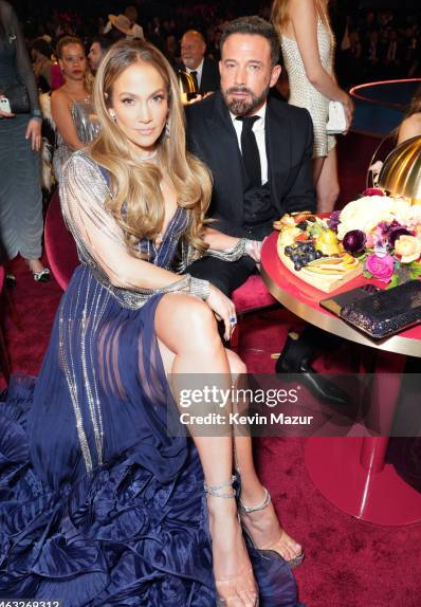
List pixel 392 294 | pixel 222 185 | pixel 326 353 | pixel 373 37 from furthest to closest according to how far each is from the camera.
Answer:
1. pixel 373 37
2. pixel 326 353
3. pixel 222 185
4. pixel 392 294

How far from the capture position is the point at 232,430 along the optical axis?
1593 mm

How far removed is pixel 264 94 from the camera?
92.5 inches

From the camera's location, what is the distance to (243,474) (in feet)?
5.47

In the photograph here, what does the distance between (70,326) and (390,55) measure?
13.6 meters

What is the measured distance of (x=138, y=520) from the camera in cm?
171

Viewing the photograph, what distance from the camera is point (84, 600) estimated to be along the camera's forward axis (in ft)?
5.02

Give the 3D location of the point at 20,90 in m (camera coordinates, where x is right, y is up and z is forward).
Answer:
(-1.15, 1.29, 3.07)

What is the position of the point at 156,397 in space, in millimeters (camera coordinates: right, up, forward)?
(-179, -307, 1675)

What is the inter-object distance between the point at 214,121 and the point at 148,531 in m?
1.72

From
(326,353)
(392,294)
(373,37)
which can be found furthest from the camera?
(373,37)

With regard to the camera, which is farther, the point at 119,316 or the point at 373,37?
the point at 373,37

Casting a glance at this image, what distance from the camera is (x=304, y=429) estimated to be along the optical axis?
2.38m

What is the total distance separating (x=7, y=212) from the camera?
3472mm

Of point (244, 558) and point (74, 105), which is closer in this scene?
point (244, 558)

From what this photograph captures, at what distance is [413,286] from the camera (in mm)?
1525

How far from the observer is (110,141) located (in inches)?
69.4

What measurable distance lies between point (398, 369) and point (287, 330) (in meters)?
1.29

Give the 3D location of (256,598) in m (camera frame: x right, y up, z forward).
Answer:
(0.14, -0.87, 1.52)

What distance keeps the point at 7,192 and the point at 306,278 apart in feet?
8.36

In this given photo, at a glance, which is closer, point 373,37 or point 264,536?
point 264,536

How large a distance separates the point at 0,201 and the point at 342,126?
7.40 feet

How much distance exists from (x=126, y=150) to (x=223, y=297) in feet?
2.04
